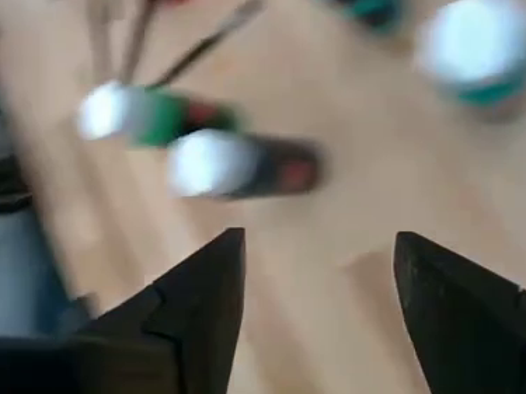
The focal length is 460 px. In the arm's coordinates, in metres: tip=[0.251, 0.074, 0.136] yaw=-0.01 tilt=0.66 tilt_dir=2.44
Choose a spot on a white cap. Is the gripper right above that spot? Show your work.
White cap: at (212, 154)
Where the gripper would land: (446, 217)
Offset right in the picture ≈ -0.071 m
Offset up in the picture ≈ 0.028 m
Picture right, in the arm's axes = (cos(yaw), sin(yaw)) = (cos(-0.01), sin(-0.01)) = (1.000, -0.010)
Picture up, in the arm's axes = (-sin(yaw), cos(yaw)) = (0.010, 1.000)
Move = offset right * picture right + offset up * picture up = -0.071 * (1.000, -0.010) + 0.028 * (0.010, 1.000) = (-0.071, 0.029) m
New position = tip + move = (0.251, 0.074) + (-0.071, 0.029) = (0.180, 0.103) m
Length of the move = sqrt((-0.071)^2 + 0.029^2) = 0.077 m
Lined up (within 0.02 m)? 0.077 >= 0.02, so no
